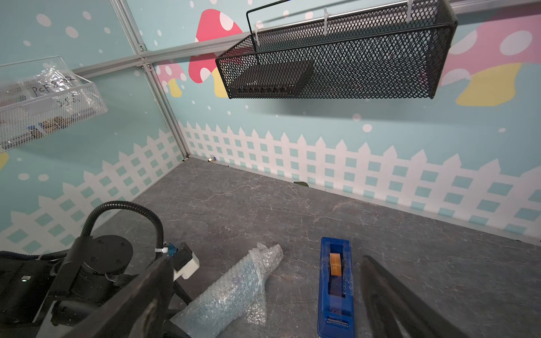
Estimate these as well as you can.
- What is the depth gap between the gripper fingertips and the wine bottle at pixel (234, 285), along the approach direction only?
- Estimated 0.183m.
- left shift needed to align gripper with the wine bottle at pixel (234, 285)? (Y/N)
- Y
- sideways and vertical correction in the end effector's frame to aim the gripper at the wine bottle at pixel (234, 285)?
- The gripper should go 0.069m to the left and 0.298m down.
